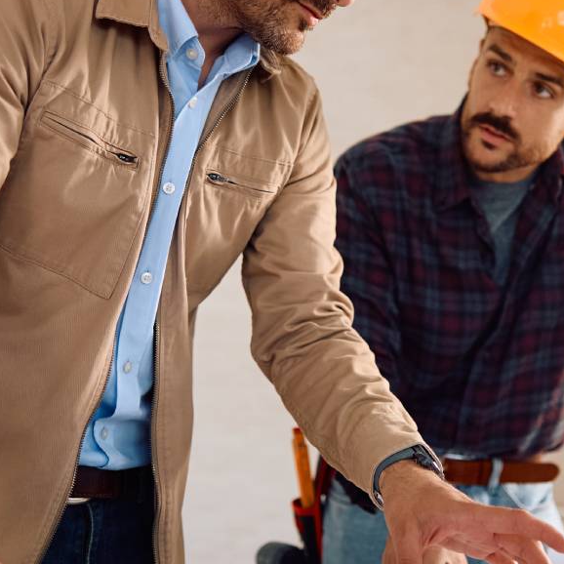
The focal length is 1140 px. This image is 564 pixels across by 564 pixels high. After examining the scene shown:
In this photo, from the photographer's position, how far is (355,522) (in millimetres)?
1889

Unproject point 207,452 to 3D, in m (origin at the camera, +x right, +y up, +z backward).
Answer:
(-0.35, -0.80, -5.37)

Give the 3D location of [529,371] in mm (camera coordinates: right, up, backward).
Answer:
(438, -158, -2018)

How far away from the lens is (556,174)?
209 centimetres

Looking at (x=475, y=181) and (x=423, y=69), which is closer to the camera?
(x=475, y=181)

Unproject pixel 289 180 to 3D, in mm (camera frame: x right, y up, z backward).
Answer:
(10, 139, -1552)

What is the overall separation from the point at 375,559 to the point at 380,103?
164 inches

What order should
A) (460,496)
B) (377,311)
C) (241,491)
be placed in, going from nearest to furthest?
(460,496) < (377,311) < (241,491)

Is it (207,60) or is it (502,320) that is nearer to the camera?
(207,60)

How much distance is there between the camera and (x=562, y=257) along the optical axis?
206cm

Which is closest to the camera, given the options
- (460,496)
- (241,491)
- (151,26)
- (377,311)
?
(460,496)

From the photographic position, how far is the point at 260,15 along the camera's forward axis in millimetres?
1470

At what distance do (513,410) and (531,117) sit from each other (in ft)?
1.76

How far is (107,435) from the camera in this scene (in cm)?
136

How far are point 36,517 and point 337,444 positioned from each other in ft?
1.15

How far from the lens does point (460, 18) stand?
19.5 ft

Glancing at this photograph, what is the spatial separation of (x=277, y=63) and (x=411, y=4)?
455cm

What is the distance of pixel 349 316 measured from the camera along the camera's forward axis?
1.49 metres

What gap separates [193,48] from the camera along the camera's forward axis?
4.81 ft

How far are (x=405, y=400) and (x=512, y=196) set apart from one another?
1.49 feet

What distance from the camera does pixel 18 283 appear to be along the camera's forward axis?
1312mm

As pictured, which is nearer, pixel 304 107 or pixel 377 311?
pixel 304 107

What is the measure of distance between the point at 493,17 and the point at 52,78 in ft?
3.93
